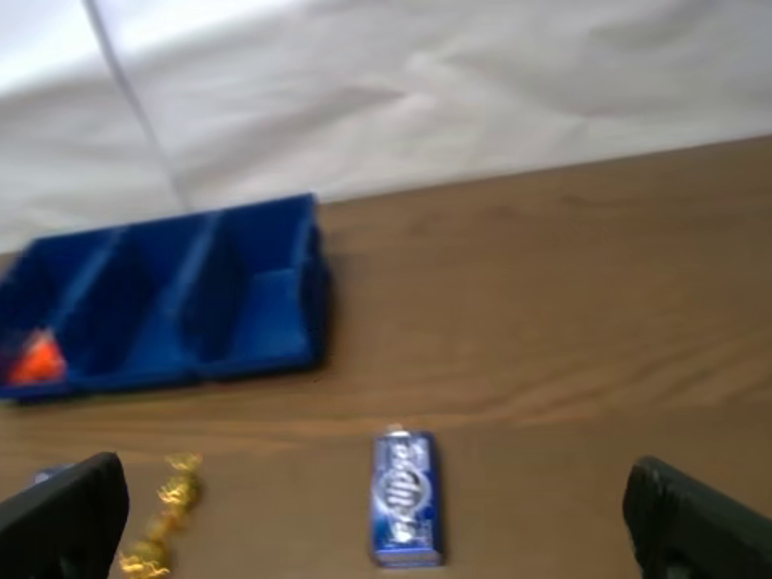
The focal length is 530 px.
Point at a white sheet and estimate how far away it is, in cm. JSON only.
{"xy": [335, 97], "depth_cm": 54.7}
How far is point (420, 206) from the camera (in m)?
0.598
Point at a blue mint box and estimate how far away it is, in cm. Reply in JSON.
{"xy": [406, 480], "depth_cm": 31.4}
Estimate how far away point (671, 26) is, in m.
0.507
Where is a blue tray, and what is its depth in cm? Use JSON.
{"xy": [177, 298], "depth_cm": 40.0}
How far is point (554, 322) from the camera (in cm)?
42.4
